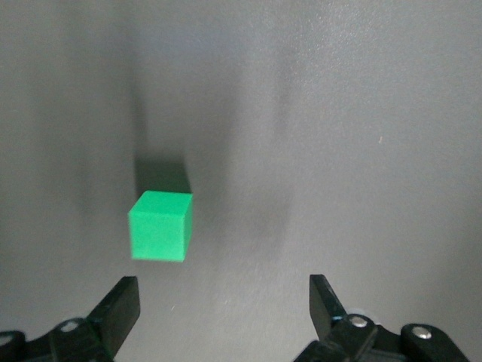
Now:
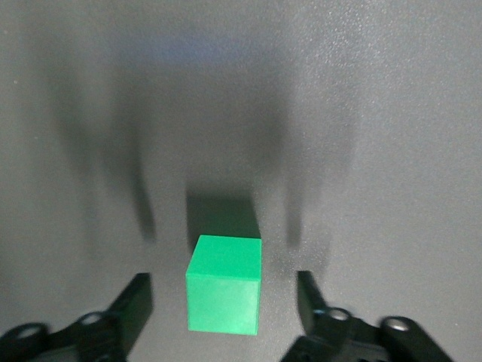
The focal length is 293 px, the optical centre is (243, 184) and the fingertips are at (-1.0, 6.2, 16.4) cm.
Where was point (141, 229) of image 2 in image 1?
[98, 185]
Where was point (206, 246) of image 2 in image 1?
[148, 197]
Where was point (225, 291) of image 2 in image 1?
[159, 225]
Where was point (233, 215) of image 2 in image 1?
[171, 176]
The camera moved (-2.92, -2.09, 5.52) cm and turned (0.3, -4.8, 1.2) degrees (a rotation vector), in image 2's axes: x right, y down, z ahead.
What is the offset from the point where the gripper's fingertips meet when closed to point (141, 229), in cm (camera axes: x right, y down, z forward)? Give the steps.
Same point in image 1: (98, 185)
Lens distortion: small
Without the rotation = (98, 185) rotated by (-0.3, 4.8, -1.2) degrees = (127, 189)
Disparity in y = 189 − 229 = -40 px
Pixels from centre = 189 − 184 = 5 px
Depth = (focal length × move down − pixels from centre × move ahead) / disparity = (293 × (-2.09) − 5 × 5.52) / (-40) = (-612.37 − 27.6) / (-40) = -639.97 / (-40) = 16.0 cm
Right of the camera = (x − centre x) × depth / focal length = (141 − 243) × 16.0 / 293 = -5.6 cm
Down from the camera = (y − centre y) × depth / focal length = (229 − 184) × 16.0 / 293 = 2.5 cm
Offset = (right, down, depth) − fingertips = (-5.6, 2.5, 16.0) − (-1.0, 6.2, 16.4) = (-4.6, -3.7, -0.4) cm
If I closed now, would that point be between the fingertips? no
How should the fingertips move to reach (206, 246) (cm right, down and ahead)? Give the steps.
Same point in image 1: (148, 197)
Lens distortion: small
Without the rotation = (148, 197) rotated by (-0.3, 4.8, -1.2) degrees = (175, 200)
Disparity in y = 200 − 246 = -46 px
Pixels from centre = 200 − 184 = 16 px
Depth = (focal length × move down − pixels from centre × move ahead) / disparity = (293 × (-2.09) − 16 × 5.52) / (-46) = (-612.37 − 88.32) / (-46) = -700.69 / (-46) = 15.2 cm
Right of the camera = (x − centre x) × depth / focal length = (206 − 243) × 15.2 / 293 = -1.9 cm
Down from the camera = (y − centre y) × depth / focal length = (246 − 184) × 15.2 / 293 = 3.2 cm
Offset = (right, down, depth) − fingertips = (-1.9, 3.2, 15.2) − (-1.0, 6.2, 16.4) = (-0.9, -3.0, -1.2) cm
If I closed now, would that point be between the fingertips? no
